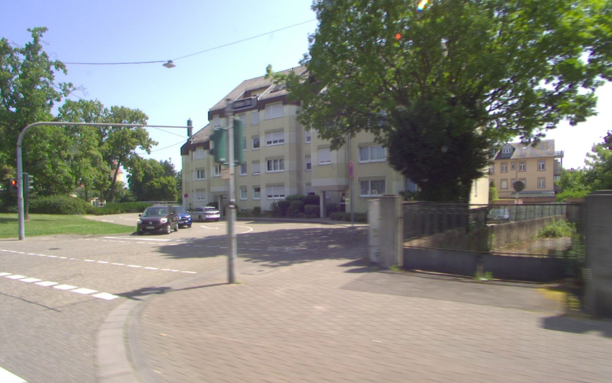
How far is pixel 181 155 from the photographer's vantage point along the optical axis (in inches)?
2163

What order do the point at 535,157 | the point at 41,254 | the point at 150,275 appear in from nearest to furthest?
the point at 150,275 < the point at 41,254 < the point at 535,157

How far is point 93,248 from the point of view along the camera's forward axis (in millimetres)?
14221

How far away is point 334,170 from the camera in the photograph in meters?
31.2

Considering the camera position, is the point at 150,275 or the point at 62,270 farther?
the point at 62,270

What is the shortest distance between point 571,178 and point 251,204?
38504 mm

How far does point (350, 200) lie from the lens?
31547mm

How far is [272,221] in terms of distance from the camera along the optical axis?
3271cm

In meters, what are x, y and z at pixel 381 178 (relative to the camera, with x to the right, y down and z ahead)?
(6.05, -1.00, 30.13)

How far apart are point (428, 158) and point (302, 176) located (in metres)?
25.3

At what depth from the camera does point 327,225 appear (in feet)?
81.4

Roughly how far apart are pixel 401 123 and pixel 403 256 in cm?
799

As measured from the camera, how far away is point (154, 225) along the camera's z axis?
21.0m

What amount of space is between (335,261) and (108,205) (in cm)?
6066

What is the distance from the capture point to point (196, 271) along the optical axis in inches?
342

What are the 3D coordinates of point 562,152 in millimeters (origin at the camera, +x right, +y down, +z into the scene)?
(53060, -7702, 77864)

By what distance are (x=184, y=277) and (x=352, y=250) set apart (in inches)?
219

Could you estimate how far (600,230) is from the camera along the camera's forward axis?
452 centimetres

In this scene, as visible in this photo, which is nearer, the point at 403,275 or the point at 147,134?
the point at 403,275

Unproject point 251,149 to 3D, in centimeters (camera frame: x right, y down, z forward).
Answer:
(-621, -460, 4278)

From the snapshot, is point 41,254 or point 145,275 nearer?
point 145,275

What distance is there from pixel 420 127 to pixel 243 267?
26.8ft

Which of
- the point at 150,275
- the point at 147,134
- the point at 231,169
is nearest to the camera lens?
the point at 231,169
